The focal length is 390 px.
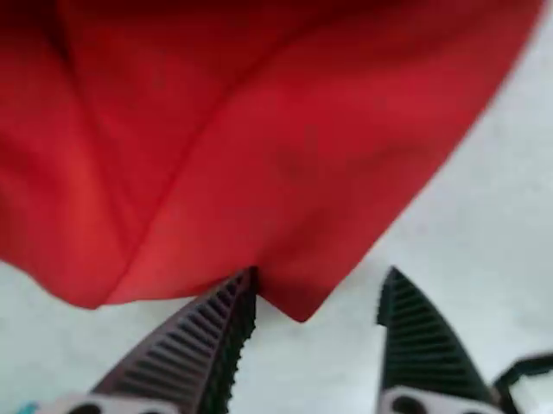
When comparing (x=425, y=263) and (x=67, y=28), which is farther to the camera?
(x=425, y=263)

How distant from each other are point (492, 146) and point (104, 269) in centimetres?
12.2

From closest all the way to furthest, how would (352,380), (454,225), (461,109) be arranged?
(461,109) < (454,225) < (352,380)

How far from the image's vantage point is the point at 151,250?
0.118 m

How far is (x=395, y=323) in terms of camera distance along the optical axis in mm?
100

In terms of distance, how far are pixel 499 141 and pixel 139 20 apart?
0.104 meters

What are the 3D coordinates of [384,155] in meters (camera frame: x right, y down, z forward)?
(0.031, -0.015, 0.113)

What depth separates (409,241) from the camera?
0.434 feet

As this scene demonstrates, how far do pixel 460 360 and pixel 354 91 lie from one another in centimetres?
6.8

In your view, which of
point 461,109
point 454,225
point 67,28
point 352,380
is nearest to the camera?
point 67,28

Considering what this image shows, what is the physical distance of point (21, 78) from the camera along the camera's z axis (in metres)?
0.090

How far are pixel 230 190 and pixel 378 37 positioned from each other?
0.056 metres

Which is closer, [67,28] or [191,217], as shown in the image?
[67,28]

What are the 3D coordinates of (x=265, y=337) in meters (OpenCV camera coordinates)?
(-0.004, 0.048, 0.145)

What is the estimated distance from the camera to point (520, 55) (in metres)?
0.103

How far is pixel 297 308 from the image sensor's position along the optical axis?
13.8 cm

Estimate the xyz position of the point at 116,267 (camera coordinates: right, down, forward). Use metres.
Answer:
(-0.049, 0.018, 0.120)

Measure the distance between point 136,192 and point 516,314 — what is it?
156 mm

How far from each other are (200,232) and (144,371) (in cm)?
4.5

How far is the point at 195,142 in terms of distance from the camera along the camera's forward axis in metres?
0.106

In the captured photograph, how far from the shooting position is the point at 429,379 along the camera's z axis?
82 mm

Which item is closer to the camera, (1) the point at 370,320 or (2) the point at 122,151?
(2) the point at 122,151

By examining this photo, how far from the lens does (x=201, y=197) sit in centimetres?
11.3
